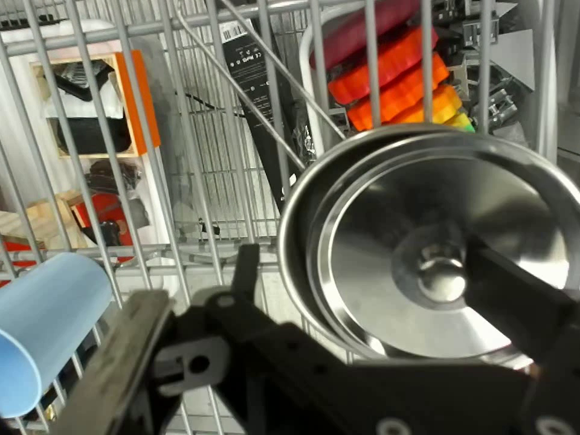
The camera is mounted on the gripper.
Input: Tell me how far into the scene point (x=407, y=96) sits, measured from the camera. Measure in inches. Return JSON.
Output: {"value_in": 19.5}
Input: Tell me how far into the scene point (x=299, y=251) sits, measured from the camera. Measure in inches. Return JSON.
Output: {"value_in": 7.4}
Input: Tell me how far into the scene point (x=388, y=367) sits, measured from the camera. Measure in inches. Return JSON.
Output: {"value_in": 3.8}
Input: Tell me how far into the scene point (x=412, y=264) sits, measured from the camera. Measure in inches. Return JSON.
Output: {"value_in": 6.7}
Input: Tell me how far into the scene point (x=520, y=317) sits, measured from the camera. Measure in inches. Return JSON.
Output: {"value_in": 5.1}
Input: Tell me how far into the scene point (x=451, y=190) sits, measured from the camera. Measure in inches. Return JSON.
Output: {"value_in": 6.5}
